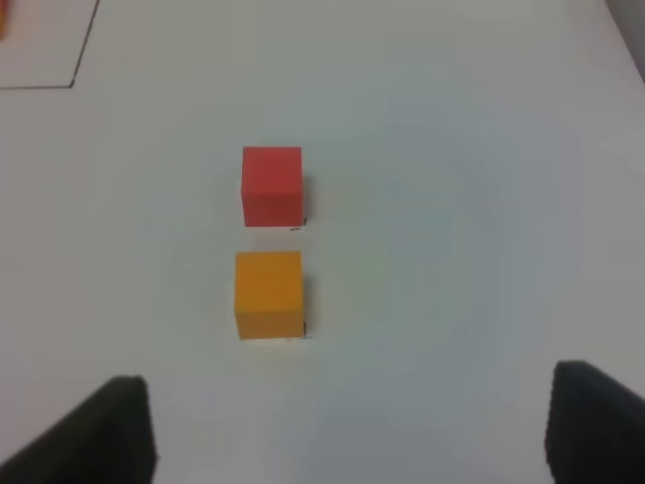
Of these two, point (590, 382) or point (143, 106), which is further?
point (143, 106)

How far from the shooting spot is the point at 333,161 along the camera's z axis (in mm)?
479

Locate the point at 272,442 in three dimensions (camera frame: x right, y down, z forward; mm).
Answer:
(-30, 114, 352)

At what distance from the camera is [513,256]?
433 millimetres

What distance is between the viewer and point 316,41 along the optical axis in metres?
0.56

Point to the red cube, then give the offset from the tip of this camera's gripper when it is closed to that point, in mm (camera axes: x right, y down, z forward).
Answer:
[270, 187], offset (-39, -67, 291)

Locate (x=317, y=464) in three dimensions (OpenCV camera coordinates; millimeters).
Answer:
(-4, 124, 346)

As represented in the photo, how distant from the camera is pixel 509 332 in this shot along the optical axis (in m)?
0.40

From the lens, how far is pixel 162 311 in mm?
399

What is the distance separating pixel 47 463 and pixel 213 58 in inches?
19.71

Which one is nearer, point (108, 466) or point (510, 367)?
point (108, 466)

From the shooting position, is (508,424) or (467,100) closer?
(508,424)

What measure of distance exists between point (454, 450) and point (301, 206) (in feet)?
0.60

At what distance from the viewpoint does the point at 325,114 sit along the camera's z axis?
51.0cm

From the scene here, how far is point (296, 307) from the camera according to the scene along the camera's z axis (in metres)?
0.36

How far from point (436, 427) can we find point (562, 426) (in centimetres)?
26.0

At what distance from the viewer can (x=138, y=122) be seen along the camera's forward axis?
1.628 ft

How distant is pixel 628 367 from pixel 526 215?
4.97 inches
